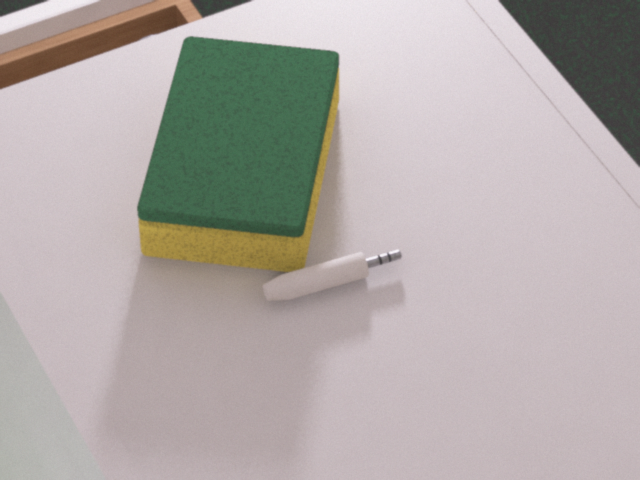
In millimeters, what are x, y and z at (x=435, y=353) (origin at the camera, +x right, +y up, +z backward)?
(40, -39, -799)

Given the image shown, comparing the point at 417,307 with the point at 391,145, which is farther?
the point at 391,145

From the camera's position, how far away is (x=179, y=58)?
0.860 m

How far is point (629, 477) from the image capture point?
0.763m

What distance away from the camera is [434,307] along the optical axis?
81.2 centimetres

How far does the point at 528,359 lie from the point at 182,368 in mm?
120

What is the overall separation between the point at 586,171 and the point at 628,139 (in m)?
1.863

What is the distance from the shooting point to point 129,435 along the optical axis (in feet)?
2.544

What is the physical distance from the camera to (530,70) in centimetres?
89.2

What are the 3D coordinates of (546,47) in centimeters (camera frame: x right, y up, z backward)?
(27.6, 23.4, -280.3)

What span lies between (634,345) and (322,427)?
0.375ft

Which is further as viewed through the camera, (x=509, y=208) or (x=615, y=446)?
(x=509, y=208)

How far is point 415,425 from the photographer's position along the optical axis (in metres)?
0.778

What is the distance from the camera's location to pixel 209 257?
2.695ft

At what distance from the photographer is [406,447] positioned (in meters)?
0.772

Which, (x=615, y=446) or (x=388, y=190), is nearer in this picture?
(x=615, y=446)

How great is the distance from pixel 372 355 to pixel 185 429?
0.234 feet
